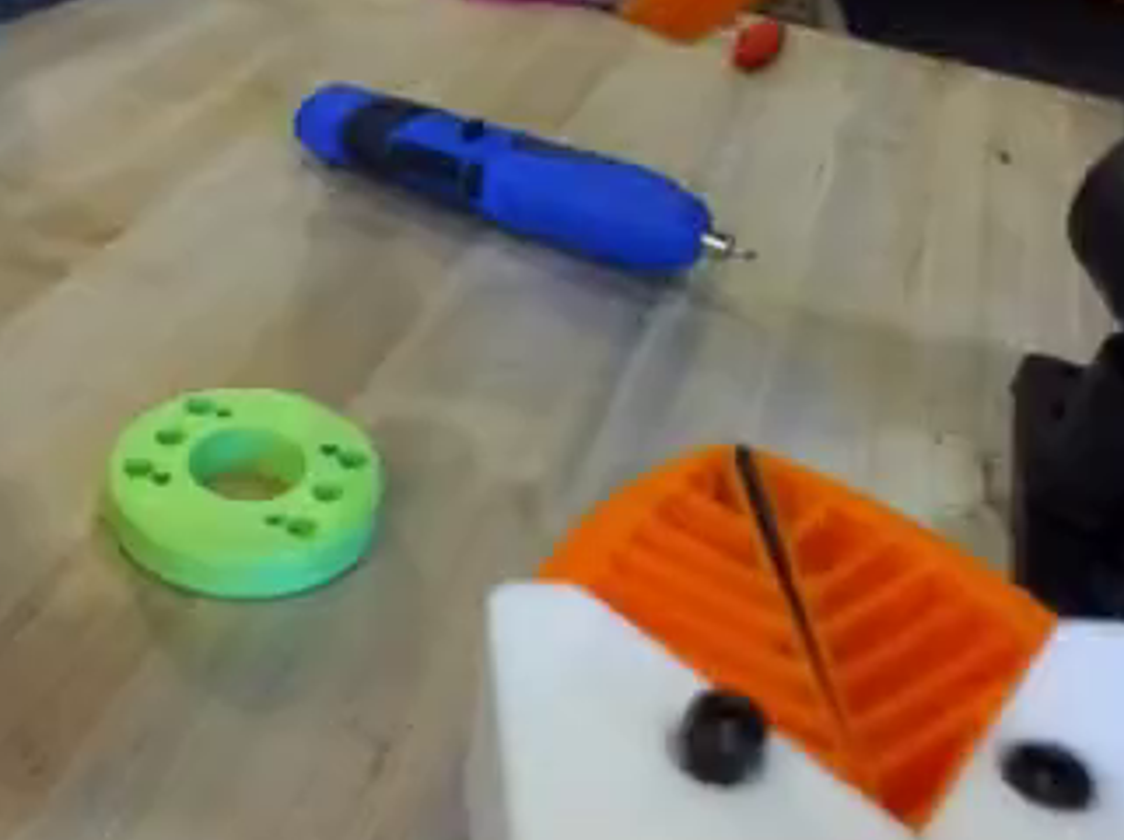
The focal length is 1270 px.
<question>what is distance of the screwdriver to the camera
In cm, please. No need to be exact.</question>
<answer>Its depth is about 56 centimetres.</answer>
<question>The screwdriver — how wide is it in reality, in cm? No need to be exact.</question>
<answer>Best guess: 4 centimetres.</answer>
